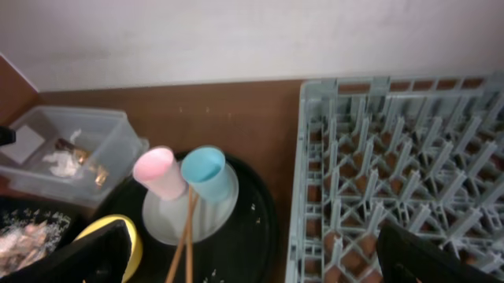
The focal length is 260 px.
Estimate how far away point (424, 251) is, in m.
0.070
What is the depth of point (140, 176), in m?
0.453
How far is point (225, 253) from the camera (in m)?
0.415
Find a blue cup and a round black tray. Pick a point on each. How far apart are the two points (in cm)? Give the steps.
Blue cup: at (200, 163), depth: about 46.8 cm
Round black tray: at (235, 254), depth: about 41.2 cm
Offset in the image plane: about 15.6 cm
Depth offset = 46.8 - 41.2 = 5.6 cm
Total distance = sqrt(offset in the image plane^2 + depth offset^2) = sqrt(15.6^2 + 5.6^2) = 16.6 cm
